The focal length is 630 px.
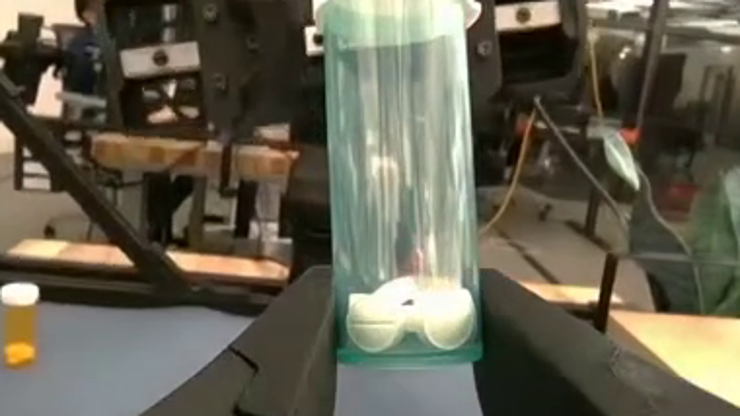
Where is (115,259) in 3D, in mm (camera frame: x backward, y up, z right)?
(-706, -58, -286)

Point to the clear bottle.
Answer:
[402, 158]

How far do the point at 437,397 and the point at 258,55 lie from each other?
1.278ft

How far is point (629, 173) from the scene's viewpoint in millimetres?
454

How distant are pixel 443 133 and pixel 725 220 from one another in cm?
38.5

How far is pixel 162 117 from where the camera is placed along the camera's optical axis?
240 mm

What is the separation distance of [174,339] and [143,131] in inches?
14.78

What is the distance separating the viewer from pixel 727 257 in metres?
0.408

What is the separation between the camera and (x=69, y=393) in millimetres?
466

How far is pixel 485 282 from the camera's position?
9.9 centimetres

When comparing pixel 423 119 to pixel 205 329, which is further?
pixel 205 329

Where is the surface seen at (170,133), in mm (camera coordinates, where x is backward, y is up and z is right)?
(-246, 30, -78)

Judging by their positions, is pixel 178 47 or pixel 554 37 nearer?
pixel 178 47

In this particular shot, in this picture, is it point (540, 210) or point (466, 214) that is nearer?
point (466, 214)

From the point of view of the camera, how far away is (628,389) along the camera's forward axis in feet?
0.218

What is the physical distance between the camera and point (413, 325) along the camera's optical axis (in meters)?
0.089

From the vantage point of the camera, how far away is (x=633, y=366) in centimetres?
7.2

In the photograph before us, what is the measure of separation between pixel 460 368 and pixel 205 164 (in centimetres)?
116.2
